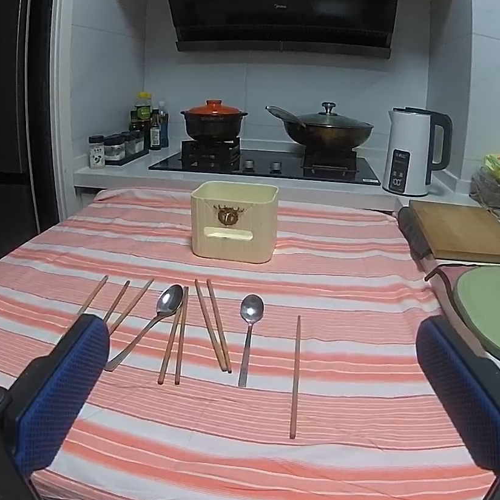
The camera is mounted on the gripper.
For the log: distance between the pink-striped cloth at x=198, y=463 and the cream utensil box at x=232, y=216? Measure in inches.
Estimated: 18.5 inches.
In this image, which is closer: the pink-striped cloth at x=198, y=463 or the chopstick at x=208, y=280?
It's the pink-striped cloth.
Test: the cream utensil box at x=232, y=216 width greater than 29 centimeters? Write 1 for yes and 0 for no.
0
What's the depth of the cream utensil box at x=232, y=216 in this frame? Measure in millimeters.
Looks like 703 millimeters.
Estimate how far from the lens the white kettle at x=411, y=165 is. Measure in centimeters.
That's 97.7 centimeters.
